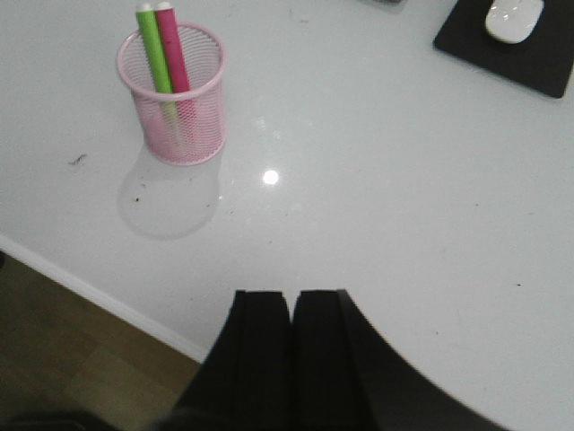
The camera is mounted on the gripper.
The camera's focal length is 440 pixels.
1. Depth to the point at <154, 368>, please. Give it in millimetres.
1115 mm
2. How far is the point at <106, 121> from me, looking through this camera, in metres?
0.456 m
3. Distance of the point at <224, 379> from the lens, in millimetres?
82 mm
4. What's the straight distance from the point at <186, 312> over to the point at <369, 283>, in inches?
6.3 in
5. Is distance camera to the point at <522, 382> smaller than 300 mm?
no
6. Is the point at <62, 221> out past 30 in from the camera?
no
